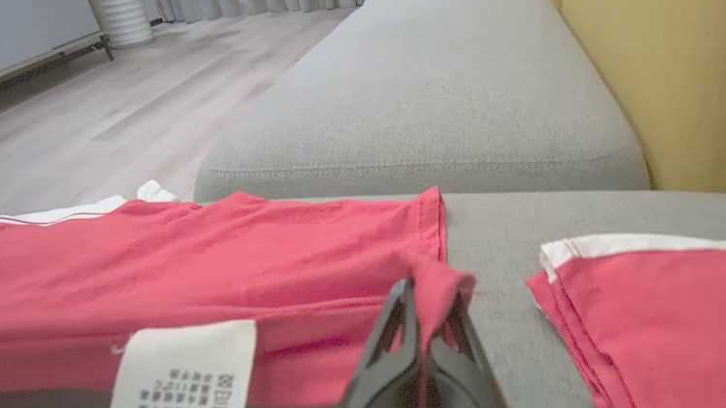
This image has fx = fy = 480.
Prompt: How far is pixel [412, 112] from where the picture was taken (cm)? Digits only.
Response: 59.3

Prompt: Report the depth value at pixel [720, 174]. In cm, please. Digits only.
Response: 43.2

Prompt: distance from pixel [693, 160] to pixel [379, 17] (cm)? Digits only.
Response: 78.0

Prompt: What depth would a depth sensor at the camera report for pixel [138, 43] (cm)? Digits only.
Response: 321.8

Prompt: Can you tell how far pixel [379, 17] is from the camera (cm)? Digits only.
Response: 108.3

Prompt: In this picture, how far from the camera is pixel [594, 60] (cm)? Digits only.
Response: 84.2

